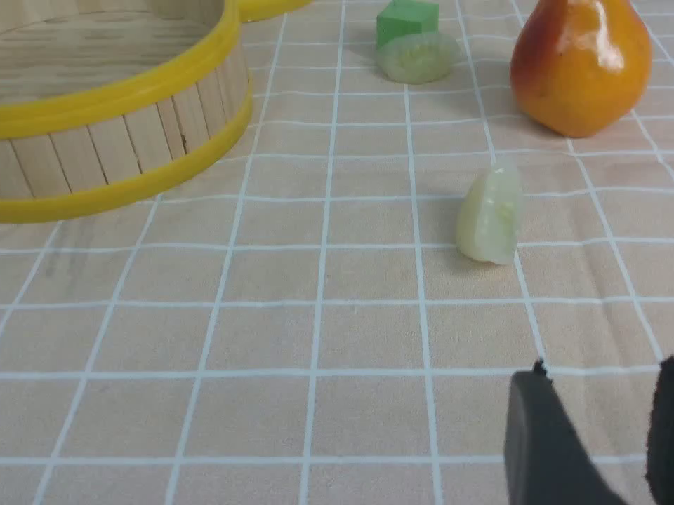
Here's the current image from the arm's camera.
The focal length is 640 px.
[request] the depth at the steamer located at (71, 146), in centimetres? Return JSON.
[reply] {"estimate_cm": 34.7}
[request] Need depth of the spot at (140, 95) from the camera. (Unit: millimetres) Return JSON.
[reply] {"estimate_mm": 346}
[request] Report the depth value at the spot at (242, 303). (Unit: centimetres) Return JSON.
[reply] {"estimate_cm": 31.3}
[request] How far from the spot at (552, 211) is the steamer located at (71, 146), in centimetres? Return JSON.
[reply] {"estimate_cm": 26.4}
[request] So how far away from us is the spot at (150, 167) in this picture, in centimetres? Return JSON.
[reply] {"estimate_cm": 37.5}
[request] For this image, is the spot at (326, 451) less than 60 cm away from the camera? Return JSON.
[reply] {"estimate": true}
